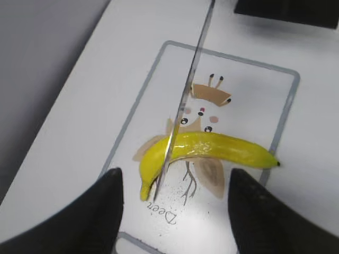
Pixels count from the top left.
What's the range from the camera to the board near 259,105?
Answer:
14.6 inches.
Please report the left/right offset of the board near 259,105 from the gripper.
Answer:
4.8 inches to the right.
